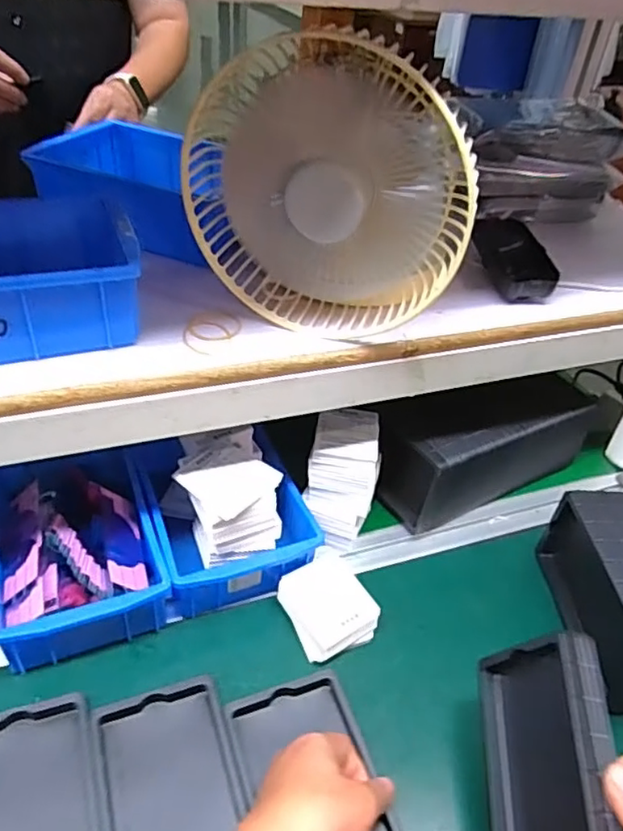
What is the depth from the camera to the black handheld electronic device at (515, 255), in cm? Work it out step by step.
Opposite edges: (488, 218), (539, 302)
Physical span across the line of sight ≈ 9.1 cm
Span in the image = √((539 - 488)² + (302 - 218)²) = 98 px
Focal length ≈ 610 px
Depth = focal length × physical span / span in the image = 610 × 9.1 / 98 = 56.6 cm
